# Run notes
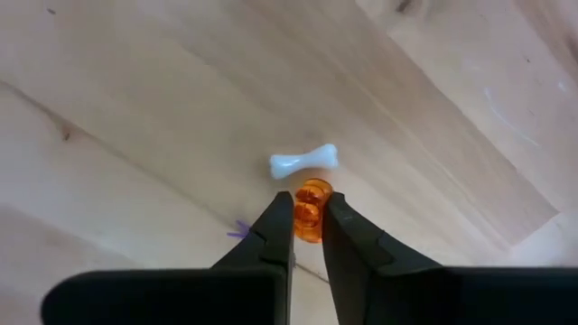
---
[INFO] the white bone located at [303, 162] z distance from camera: 109 mm.
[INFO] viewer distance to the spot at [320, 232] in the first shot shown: 109 mm.
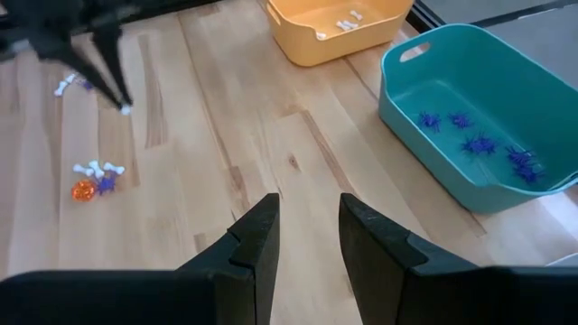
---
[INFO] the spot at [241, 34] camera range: 470 mm.
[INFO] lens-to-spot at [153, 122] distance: 378 mm.
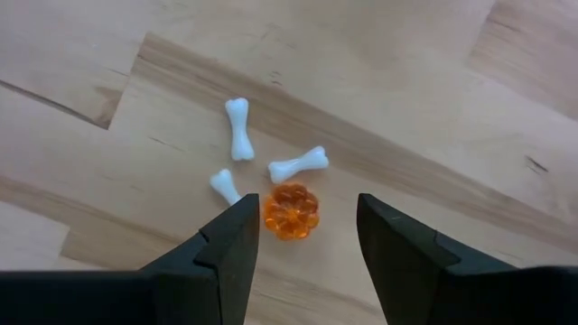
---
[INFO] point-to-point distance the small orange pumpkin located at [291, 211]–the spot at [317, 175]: 19 mm.
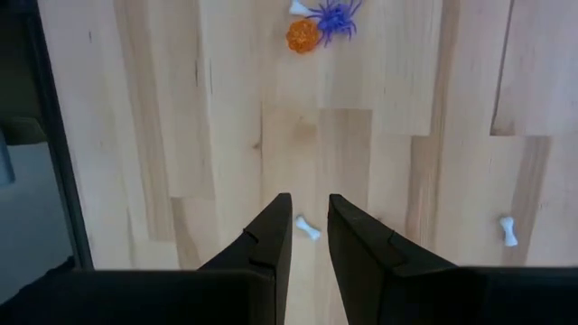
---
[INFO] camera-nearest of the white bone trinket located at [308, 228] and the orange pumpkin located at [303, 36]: The orange pumpkin.
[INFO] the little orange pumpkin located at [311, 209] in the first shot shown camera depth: 104 mm.
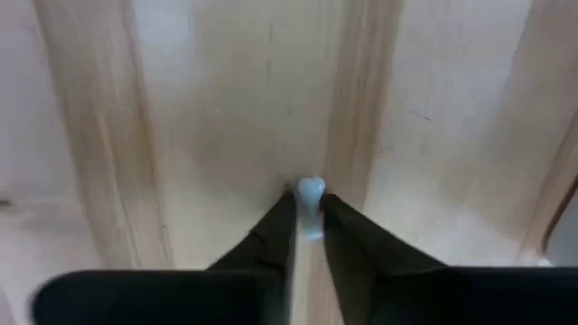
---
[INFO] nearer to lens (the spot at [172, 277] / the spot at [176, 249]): The spot at [172, 277].
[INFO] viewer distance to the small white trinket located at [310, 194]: 99 mm.
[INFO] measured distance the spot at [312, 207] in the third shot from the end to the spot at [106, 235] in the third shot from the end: 88 mm.
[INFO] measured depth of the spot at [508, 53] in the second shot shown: 319 mm.
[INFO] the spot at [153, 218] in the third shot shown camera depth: 124 mm.
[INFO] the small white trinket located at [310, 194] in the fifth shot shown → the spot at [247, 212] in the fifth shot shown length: 22 mm.
